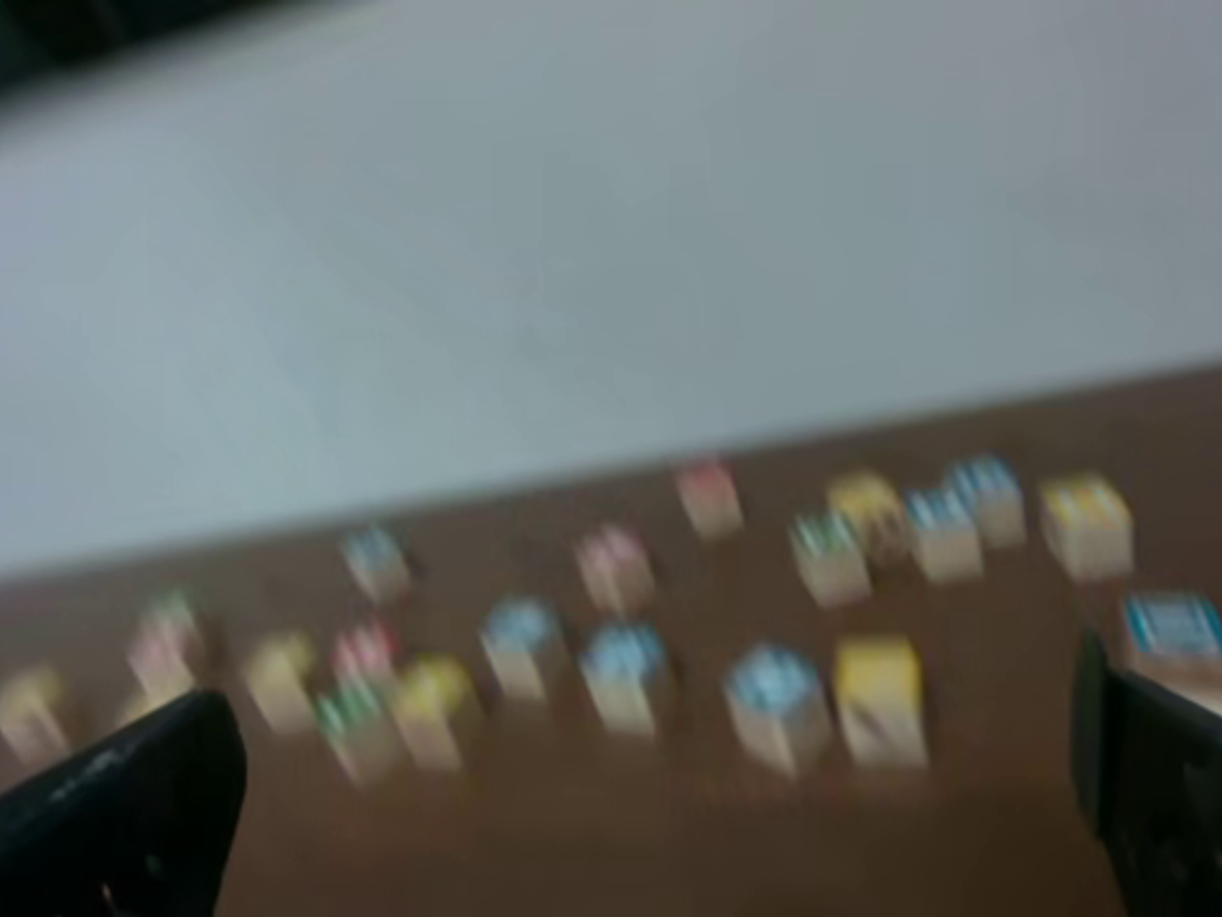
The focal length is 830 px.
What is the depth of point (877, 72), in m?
0.530
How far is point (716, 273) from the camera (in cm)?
59.8
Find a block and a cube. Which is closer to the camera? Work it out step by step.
Block: pixel (775, 696), depth ~ 34.0 cm
Cube: pixel (940, 513), depth ~ 43.4 cm
Depths: 34.0 < 43.4
Closer to the camera: block
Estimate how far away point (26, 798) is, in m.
0.068
